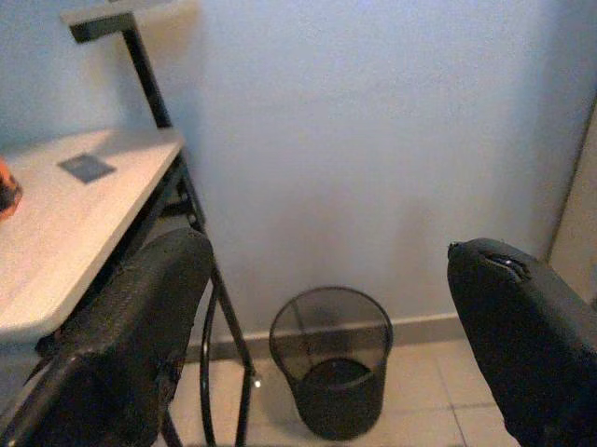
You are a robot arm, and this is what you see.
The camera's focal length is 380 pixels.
### Depth-wise, the wastebasket at (333, 373) or point (506, 44): which comes first?
point (506, 44)

### Depth-wise, point (292, 401) or point (396, 88): which comes first?
point (396, 88)

### Depth-wise, point (442, 419) or point (155, 431): which comes first?
point (155, 431)

### Depth-wise, point (371, 306) or point (242, 33): which comes first?
point (242, 33)

